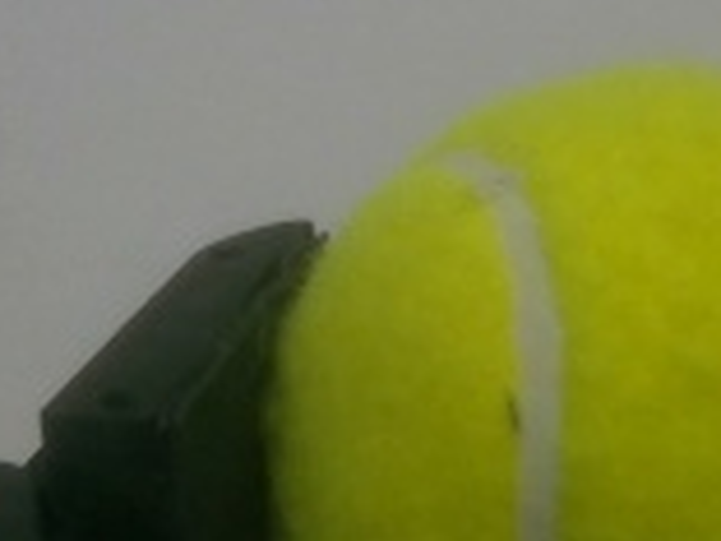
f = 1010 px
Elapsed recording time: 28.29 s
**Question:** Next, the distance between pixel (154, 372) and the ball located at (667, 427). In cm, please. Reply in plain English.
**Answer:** Best guess: 3.6 centimeters.

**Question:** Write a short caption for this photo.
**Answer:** Tennis ball beside a dark gripper finger

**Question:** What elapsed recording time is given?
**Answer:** 28.29 s

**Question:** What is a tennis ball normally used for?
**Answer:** Playing tennis

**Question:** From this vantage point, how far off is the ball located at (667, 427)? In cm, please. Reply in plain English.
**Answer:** 6.2 centimeters or so.

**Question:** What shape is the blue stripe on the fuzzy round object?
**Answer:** The stripe is a curved line, but it is whitish rather than blue.

